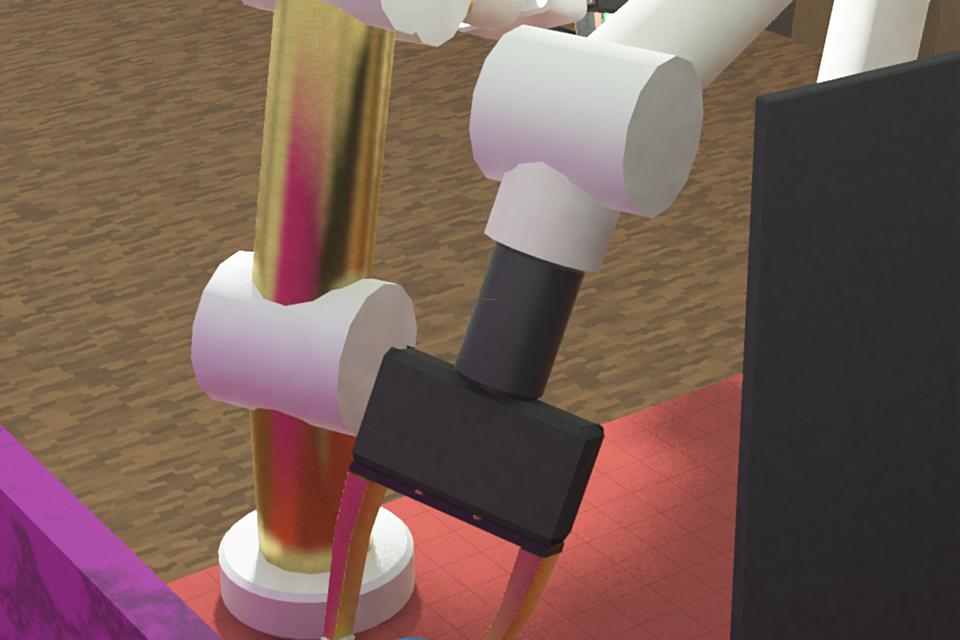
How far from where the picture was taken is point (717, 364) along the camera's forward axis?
3.219 meters

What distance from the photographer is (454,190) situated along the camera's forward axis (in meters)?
3.810

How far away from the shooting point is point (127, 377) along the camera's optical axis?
3204 mm

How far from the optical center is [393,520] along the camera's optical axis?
1.418 meters

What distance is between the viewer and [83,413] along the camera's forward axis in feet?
10.198

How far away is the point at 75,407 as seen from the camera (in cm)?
312.4

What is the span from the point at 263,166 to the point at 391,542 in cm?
26.5

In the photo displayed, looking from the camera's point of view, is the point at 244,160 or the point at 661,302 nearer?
the point at 661,302

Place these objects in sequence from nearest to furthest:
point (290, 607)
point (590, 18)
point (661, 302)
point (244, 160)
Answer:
1. point (290, 607)
2. point (590, 18)
3. point (661, 302)
4. point (244, 160)

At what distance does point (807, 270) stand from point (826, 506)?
123 mm

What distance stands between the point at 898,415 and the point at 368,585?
0.471m

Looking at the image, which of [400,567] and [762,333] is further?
[400,567]

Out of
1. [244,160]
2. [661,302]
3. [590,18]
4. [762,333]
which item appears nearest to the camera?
[762,333]

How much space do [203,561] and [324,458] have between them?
147.1 cm

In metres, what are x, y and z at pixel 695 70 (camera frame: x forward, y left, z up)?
(1.089, -0.107, 0.124)

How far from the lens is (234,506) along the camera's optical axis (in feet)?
9.441

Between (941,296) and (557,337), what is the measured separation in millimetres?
218

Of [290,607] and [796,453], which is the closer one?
[796,453]

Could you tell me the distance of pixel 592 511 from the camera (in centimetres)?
149.2

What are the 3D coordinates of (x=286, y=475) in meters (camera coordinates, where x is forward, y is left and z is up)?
(1.334, 0.118, -0.095)

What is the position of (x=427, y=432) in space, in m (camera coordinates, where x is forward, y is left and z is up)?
(1.121, 0.027, -0.058)

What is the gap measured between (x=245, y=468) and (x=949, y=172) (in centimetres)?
211.3

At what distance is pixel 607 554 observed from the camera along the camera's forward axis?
1.444 m
